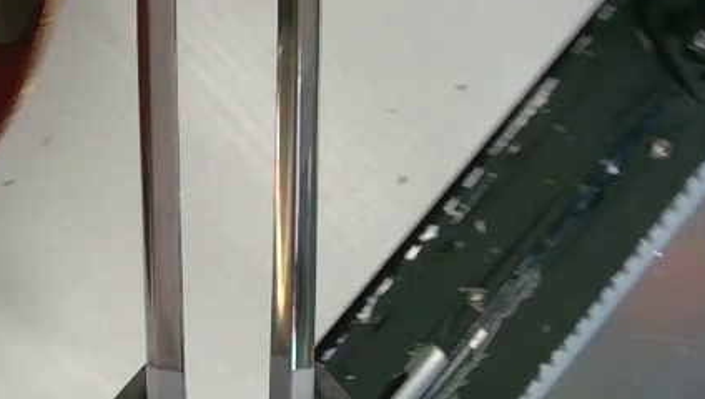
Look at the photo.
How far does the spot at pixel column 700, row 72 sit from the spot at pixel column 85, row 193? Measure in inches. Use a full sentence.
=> The spot at pixel column 85, row 193 and the spot at pixel column 700, row 72 are 12.4 inches apart.
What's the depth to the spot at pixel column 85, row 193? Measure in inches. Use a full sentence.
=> The camera sees the spot at pixel column 85, row 193 at a depth of 10.6 inches.
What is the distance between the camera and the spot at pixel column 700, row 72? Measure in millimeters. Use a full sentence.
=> From where the picture was taken, the spot at pixel column 700, row 72 is about 405 millimeters away.
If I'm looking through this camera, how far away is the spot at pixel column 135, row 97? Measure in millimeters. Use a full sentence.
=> The spot at pixel column 135, row 97 lies at roughly 274 millimeters from the camera.
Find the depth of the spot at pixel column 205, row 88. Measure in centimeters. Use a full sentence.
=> Looking through the camera, the spot at pixel column 205, row 88 is about 28.7 centimeters away.
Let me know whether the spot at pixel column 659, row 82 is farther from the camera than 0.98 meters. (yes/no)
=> no
